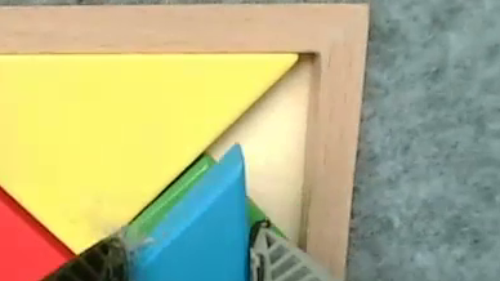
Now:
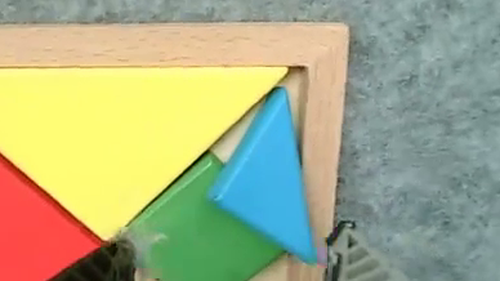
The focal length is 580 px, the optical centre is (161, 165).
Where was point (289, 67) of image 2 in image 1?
[299, 54]
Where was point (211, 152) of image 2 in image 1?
[208, 155]
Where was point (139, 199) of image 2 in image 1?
[127, 208]
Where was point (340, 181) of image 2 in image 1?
[356, 190]
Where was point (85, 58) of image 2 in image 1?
[65, 42]
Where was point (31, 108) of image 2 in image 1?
[2, 101]
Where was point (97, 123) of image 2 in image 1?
[78, 118]
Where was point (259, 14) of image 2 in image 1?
out of view
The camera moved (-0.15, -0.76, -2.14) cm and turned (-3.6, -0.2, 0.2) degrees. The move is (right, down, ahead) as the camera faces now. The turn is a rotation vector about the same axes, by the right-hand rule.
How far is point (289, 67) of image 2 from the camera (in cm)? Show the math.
Match in image 1: (299, 54)
Lens distortion: small
Without the rotation = (299, 54) rotated by (3.6, 0.2, -0.2) degrees = (303, 15)
Disparity in y = 15 − 67 = -52 px
Pixels from centre = 15 − 165 = -150 px
Depth = (focal length × move down − pixels from centre × move ahead) / disparity = (580 × (-0.76) − (-150) × (-2.14)) / (-52) = (-440.8 − 321) / (-52) = -761.8 / (-52) = 14.6 cm
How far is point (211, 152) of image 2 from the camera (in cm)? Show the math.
Match in image 1: (208, 155)
Lens distortion: small
Without the rotation = (208, 155) rotated by (3.6, 0.2, -0.2) degrees = (210, 118)
Disparity in y = 118 − 152 = -34 px
Pixels from centre = 118 − 165 = -47 px
Depth = (focal length × move down − pixels from centre × move ahead) / disparity = (580 × (-0.76) − (-47) × (-2.14)) / (-34) = (-440.8 − 100.58) / (-34) = -541.38 / (-34) = 15.9 cm
